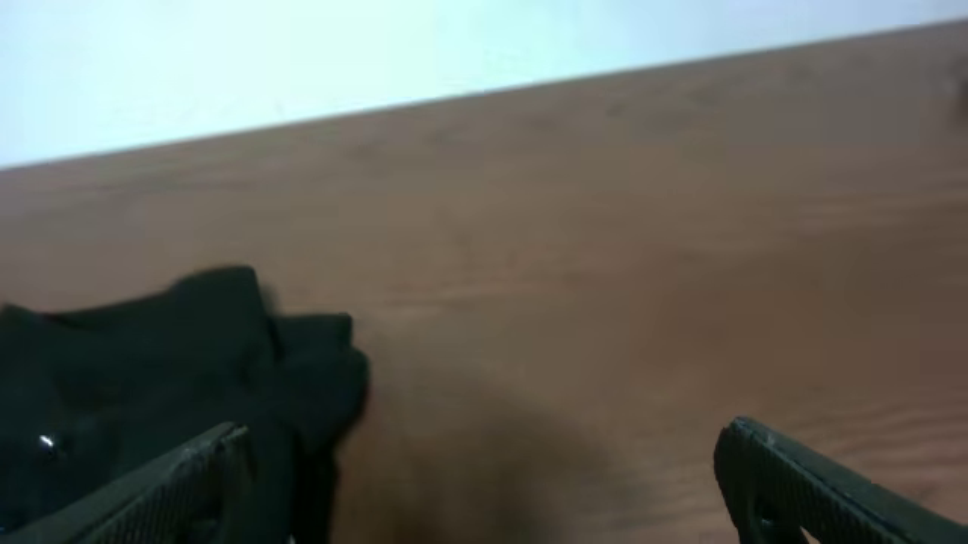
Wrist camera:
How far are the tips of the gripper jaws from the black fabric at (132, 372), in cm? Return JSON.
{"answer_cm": 26}
